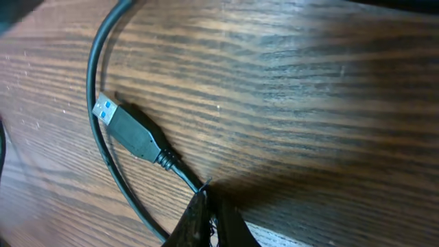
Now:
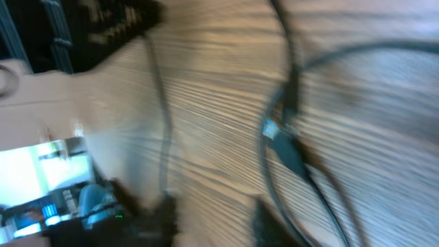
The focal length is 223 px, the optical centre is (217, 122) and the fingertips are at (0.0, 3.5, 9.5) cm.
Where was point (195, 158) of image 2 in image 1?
[42, 161]
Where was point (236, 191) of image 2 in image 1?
[91, 194]
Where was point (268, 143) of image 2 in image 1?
[106, 129]
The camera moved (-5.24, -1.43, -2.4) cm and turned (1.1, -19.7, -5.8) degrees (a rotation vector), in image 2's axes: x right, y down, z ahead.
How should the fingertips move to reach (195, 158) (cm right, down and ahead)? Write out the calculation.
Match in image 1: (42, 161)
Lens distortion: small
With the camera's turn undone = (42, 161) rotated by (-1.1, 19.7, 5.8) degrees = (140, 147)
Parallax in x = 140 - 195 = -55 px
Pixels from centre = 140 - 217 = -77 px
Depth = (focal length * move right - pixels from centre * move ahead) / parallax = (223 * (-5.24) - (-77) * (-2.4)) / (-55) = (-1168.52 - 184.8) / (-55) = -1353.32 / (-55) = 24.6 cm
Right of the camera = (x - centre x) * depth / focal length = (195 - 217) * 24.6 / 223 = -2.4 cm
Down from the camera = (y - centre y) * depth / focal length = (158 - 122) * 24.6 / 223 = 4.0 cm
From the fingertips = (right, down, depth) - fingertips = (-2.4, 4.0, 24.6) - (0.0, 3.5, 9.5) = (-2.4, 0.5, 15.1) cm
Between the fingers? no
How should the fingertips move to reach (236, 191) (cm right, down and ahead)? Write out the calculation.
Match in image 1: (91, 194)
Lens distortion: small
With the camera's turn undone = (91, 194) rotated by (-1.1, 19.7, 5.8) degrees = (172, 182)
Parallax in x = 172 - 236 = -64 px
Pixels from centre = 172 - 217 = -45 px
Depth = (focal length * move right - pixels from centre * move ahead) / parallax = (223 * (-5.24) - (-45) * (-2.4)) / (-64) = (-1168.52 - 108) / (-64) = -1276.52 / (-64) = 19.9 cm
Right of the camera = (x - centre x) * depth / focal length = (236 - 217) * 19.9 / 223 = 1.7 cm
Down from the camera = (y - centre y) * depth / focal length = (191 - 122) * 19.9 / 223 = 6.2 cm
From the fingertips = (right, down, depth) - fingertips = (1.7, 6.2, 19.9) - (0.0, 3.5, 9.5) = (1.7, 2.7, 10.4) cm
Between the fingers? no
